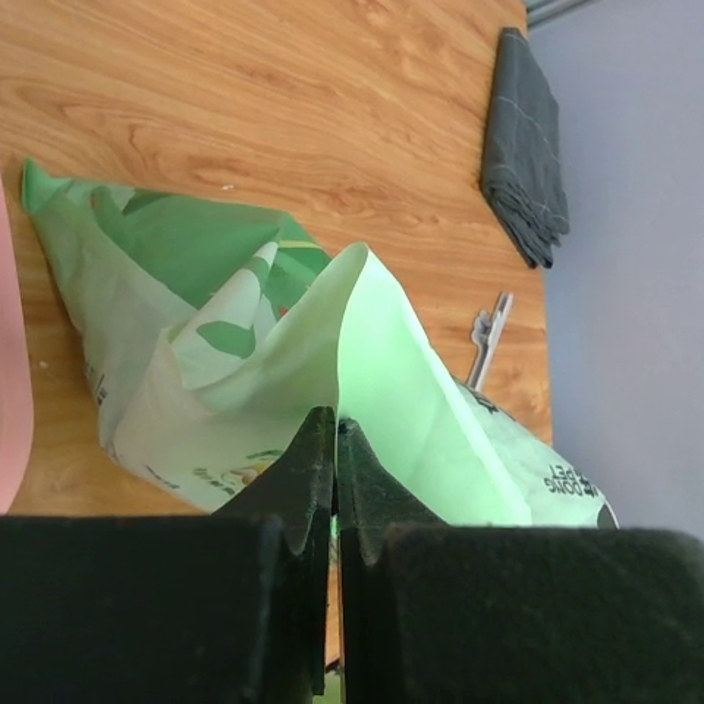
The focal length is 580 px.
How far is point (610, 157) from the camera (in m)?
0.767
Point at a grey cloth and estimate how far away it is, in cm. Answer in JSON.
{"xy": [522, 184], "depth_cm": 68.6}
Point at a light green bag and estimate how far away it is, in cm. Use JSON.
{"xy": [219, 321], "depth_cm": 16.2}
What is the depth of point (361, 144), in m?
0.497
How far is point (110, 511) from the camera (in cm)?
31.6
